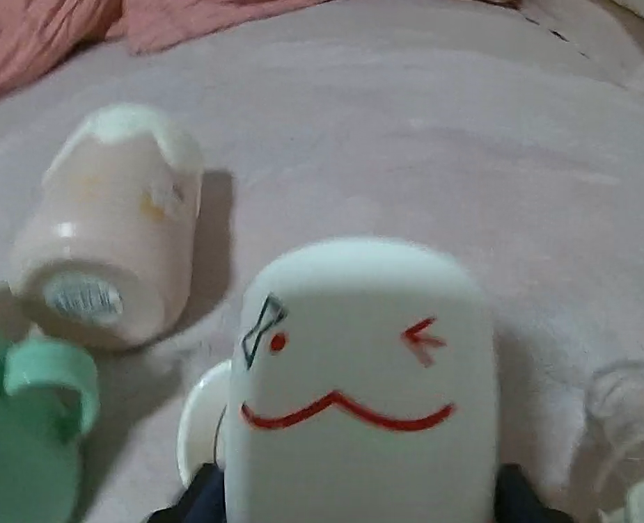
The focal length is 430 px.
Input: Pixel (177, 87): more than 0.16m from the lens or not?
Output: Yes.
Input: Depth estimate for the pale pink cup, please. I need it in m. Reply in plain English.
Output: In this image, the depth of the pale pink cup is roughly 0.138m.
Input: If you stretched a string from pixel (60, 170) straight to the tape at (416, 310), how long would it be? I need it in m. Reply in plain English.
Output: I can't find the tape in this picture.
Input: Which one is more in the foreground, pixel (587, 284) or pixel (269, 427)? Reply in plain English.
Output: In this photo, of pixel (587, 284) and pixel (269, 427), the one closer to the camera is pixel (269, 427).
